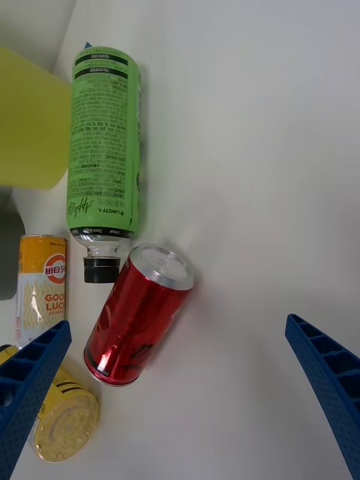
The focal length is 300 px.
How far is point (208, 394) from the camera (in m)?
0.213
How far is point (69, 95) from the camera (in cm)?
38.5
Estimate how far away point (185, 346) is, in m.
0.231
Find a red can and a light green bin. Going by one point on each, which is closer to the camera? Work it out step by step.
Red can: pixel (139, 316), depth ≈ 19.8 cm
Light green bin: pixel (29, 121), depth ≈ 34.0 cm
Depths: 19.8 < 34.0
Closer to the camera: red can
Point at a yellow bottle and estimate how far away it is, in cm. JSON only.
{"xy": [64, 412], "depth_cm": 27.1}
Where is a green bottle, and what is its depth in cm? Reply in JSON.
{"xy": [105, 149], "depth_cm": 24.2}
